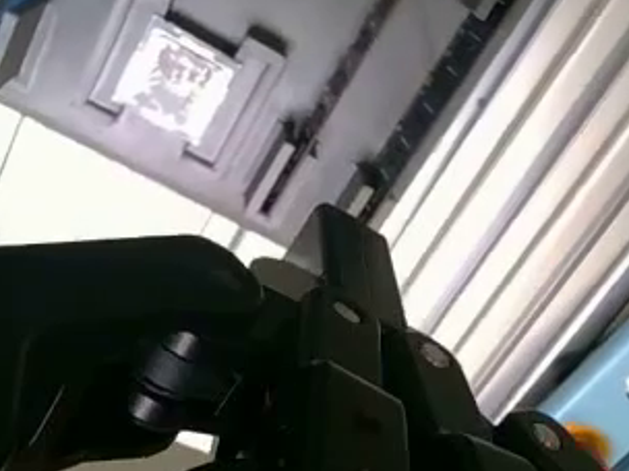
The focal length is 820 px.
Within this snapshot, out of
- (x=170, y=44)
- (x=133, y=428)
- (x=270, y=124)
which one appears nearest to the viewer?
(x=133, y=428)

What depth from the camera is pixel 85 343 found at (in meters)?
0.092

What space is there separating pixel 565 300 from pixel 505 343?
3.5 cm

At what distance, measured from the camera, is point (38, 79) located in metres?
0.323

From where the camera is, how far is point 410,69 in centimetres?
32.6

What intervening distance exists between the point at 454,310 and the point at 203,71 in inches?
6.33

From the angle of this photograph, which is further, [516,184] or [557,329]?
[557,329]

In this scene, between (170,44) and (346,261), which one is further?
(170,44)

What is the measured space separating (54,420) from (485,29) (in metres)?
0.251

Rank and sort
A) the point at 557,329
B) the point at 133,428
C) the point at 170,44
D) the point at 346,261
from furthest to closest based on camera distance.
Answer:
the point at 557,329
the point at 170,44
the point at 346,261
the point at 133,428

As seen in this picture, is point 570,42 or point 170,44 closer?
point 170,44

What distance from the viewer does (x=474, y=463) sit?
0.093 meters

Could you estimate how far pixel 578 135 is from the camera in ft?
1.145

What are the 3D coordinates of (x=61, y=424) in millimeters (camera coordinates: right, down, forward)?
(-30, 23, 96)

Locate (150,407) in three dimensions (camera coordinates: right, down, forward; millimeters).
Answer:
(-21, 22, 104)

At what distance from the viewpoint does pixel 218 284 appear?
0.353 ft

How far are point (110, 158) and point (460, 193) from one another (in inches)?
5.88

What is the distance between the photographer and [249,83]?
1.051 ft

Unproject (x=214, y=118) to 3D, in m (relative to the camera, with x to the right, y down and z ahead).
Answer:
(-0.039, -0.045, 0.323)

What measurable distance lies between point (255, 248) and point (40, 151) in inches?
3.93

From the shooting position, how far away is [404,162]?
0.325m

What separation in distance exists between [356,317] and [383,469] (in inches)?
1.32

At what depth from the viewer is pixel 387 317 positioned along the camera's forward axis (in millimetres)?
127
